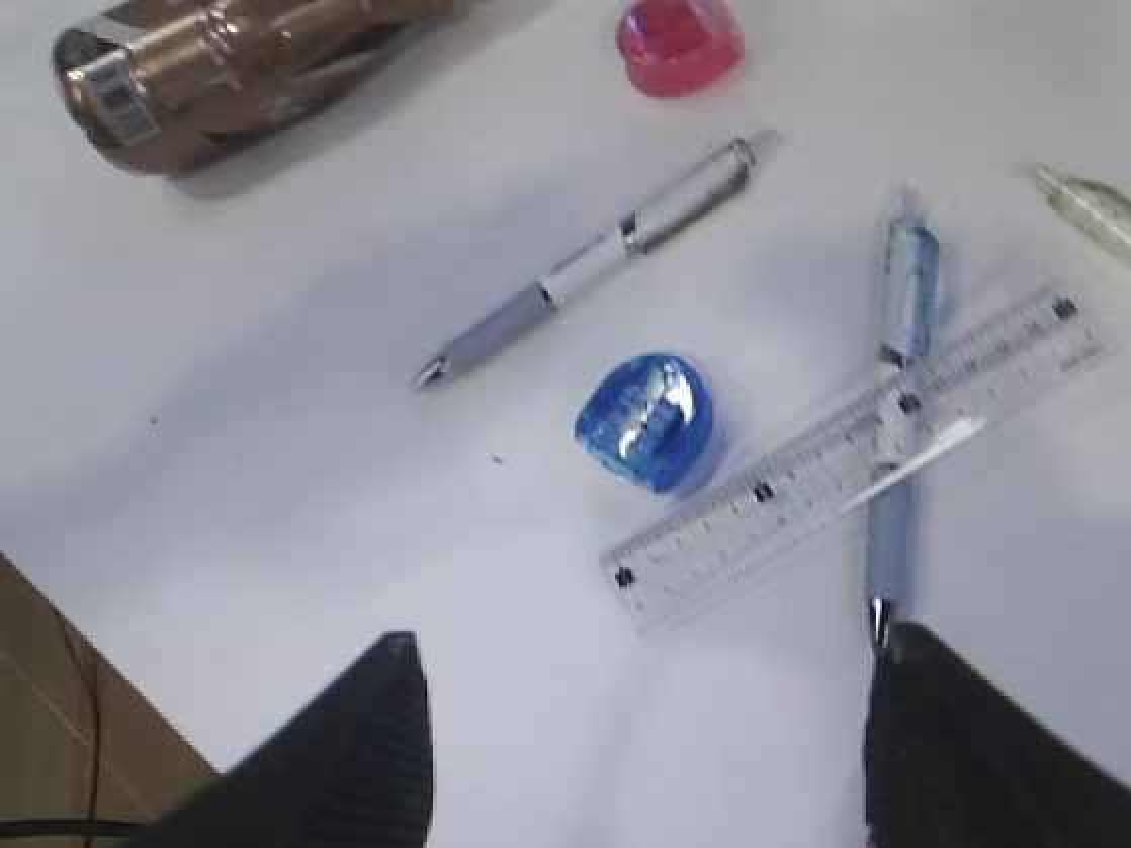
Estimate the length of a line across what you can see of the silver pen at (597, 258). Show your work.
Real span ≈ 14.9 cm
Endpoints: (413, 382), (777, 139)
Span in pixels = √((777 − 413)² + (382 − 139)²) = 438 px
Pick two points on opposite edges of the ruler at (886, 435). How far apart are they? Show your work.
Real span ≈ 16.4 cm
Endpoints: (621, 603), (1087, 310)
Span in pixels = √((1087 − 621)² + (603 − 310)²) = 550 px
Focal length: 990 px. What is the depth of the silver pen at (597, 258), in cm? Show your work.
Distance from the camera = focal length × real span ÷ span in pixels = 990 × 14.9 ÷ 438 = 33.7 cm
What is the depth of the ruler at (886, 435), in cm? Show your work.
Distance from the camera = focal length × real span ÷ span in pixels = 990 × 16.4 ÷ 550 = 29.5 cm
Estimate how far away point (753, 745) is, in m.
0.280
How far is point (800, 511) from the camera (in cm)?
29.3
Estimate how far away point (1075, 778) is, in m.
0.084
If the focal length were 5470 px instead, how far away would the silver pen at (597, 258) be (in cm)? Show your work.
Distance from the camera = focal length × real span ÷ span in pixels = 5470 × 14.9 ÷ 438 = 186.1 cm
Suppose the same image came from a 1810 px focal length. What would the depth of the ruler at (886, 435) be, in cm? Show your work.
Distance from the camera = focal length × real span ÷ span in pixels = 1810 × 16.4 ÷ 550 = 54.0 cm
